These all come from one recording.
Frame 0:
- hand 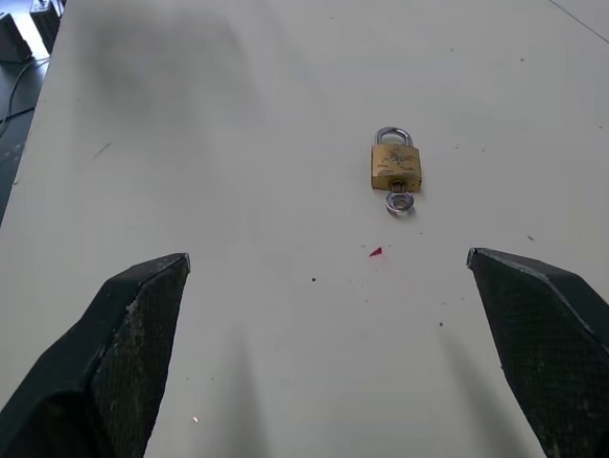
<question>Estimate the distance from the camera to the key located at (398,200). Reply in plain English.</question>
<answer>Close to 0.204 meters.</answer>
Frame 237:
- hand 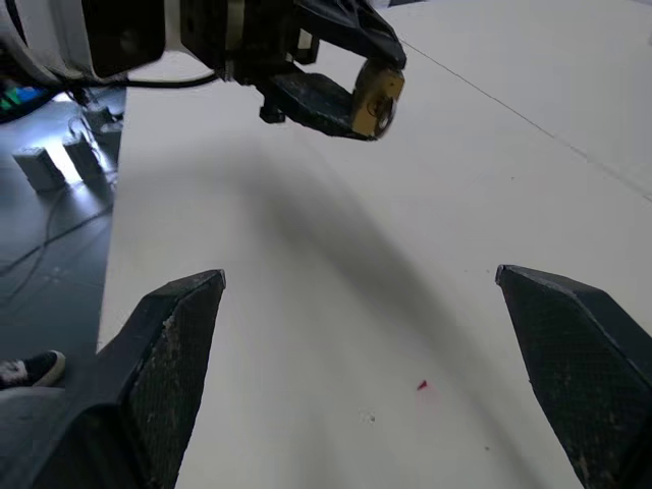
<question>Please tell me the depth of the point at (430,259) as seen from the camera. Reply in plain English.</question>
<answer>About 0.277 meters.</answer>
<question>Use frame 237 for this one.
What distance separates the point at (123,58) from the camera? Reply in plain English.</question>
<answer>0.155 meters, roughly.</answer>
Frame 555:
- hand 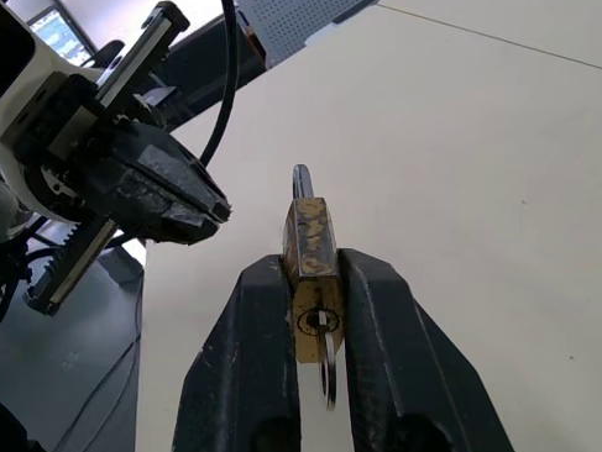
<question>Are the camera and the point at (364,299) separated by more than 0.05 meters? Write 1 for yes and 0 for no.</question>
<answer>1</answer>
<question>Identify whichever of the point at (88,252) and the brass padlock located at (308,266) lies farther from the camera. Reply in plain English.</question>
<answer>The more distant is the point at (88,252).</answer>
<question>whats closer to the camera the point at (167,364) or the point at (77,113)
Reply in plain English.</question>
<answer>The point at (77,113) is closer to the camera.</answer>
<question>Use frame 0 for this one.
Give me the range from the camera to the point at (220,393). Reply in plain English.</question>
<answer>Its depth is about 0.155 meters.</answer>
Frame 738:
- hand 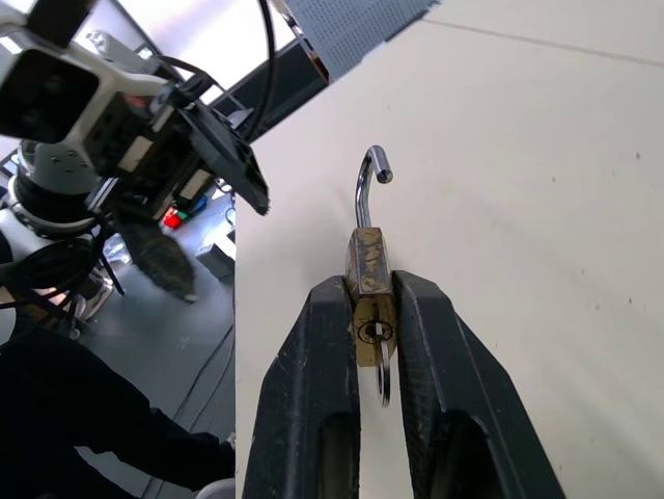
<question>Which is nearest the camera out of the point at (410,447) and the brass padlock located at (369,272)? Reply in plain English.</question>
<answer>The point at (410,447) is closest.</answer>
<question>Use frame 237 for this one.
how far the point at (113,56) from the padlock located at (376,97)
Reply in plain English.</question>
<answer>~0.101 meters</answer>
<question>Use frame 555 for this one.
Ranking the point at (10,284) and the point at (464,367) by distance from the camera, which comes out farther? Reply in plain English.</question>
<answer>The point at (10,284), I'd say.</answer>
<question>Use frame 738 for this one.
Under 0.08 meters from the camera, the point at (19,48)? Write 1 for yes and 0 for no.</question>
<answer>0</answer>
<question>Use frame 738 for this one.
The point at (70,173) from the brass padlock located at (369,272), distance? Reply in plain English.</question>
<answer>Somewhere around 0.280 meters.</answer>
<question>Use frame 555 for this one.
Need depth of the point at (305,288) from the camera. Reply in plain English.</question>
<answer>Maybe 0.088 meters.</answer>
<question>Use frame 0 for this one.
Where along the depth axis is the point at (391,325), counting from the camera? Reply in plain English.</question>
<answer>About 0.175 meters from the camera.</answer>
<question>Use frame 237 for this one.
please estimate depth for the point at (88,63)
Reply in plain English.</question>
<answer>About 0.144 meters from the camera.</answer>
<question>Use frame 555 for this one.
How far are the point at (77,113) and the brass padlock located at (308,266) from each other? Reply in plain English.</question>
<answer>approx 0.115 meters</answer>
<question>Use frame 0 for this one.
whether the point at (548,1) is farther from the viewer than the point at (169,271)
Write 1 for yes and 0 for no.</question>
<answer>1</answer>
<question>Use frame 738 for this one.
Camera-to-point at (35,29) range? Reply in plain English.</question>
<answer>About 0.162 meters.</answer>
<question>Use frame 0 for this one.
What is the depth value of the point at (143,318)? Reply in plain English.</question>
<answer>Approximately 0.073 meters.</answer>
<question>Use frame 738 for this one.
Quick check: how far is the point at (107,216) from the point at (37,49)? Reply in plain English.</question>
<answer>Looks like 0.087 meters.</answer>
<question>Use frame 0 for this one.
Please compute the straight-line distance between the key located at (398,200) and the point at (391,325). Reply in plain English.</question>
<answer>Around 0.063 meters, point to point.</answer>
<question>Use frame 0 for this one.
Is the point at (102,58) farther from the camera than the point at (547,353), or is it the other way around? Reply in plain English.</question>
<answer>The point at (102,58) is more distant.</answer>
